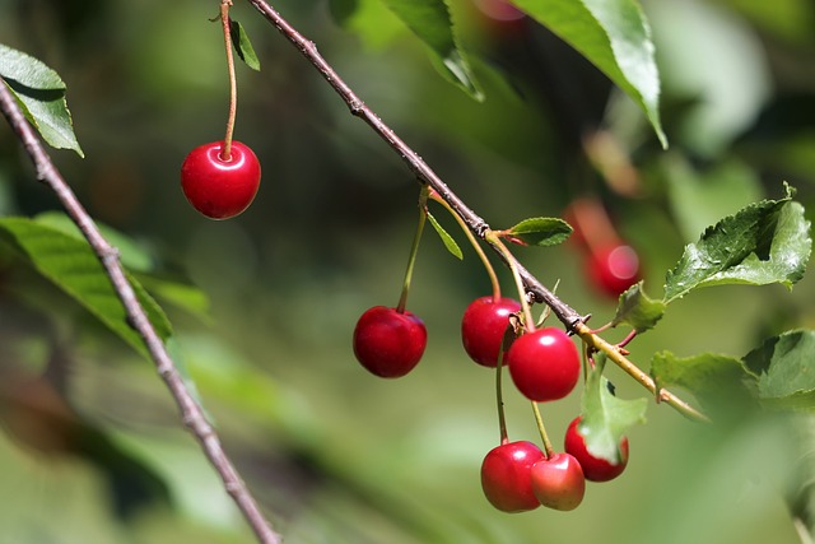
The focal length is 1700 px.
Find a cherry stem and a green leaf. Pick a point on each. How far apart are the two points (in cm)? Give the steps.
Cherry stem: pixel (414, 249), depth ~ 39.0 cm
Green leaf: pixel (746, 250), depth ~ 37.8 cm
Difference across the image ~ 7.4 cm
Depth difference = 39.0 - 37.8 = 1.2 cm
Total distance = sqrt(difference across the image**2 + depth difference**2) = sqrt(7.4**2 + 1.2**2) = 7.5 cm
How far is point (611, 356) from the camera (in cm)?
35.3
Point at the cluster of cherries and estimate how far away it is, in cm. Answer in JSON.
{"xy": [529, 373], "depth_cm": 35.1}
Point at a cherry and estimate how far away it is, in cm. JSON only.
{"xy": [220, 180], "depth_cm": 38.9}
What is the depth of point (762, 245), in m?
0.381
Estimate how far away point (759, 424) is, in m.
0.256
